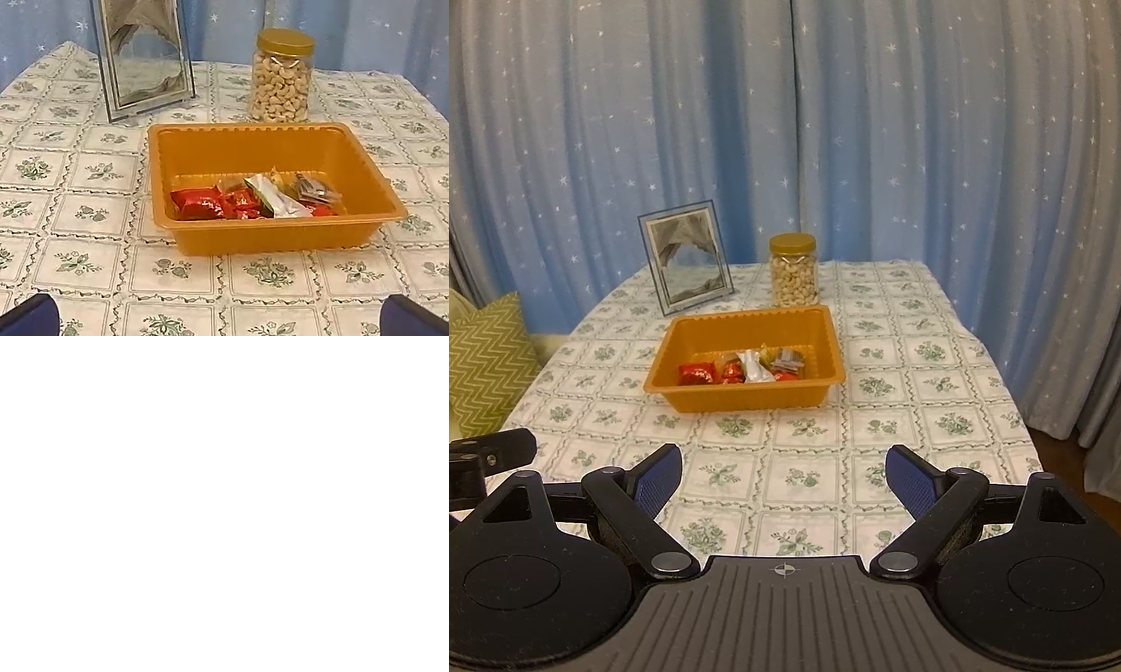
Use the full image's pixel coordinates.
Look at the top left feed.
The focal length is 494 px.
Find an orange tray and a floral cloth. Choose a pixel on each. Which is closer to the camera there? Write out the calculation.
Orange tray: at (280, 234), depth ≈ 50.4 cm
Floral cloth: at (76, 217), depth ≈ 55.7 cm
Depths: 50.4 < 55.7
Closer: orange tray
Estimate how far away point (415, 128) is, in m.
0.810
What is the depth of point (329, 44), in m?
1.064
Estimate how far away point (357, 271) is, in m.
0.516
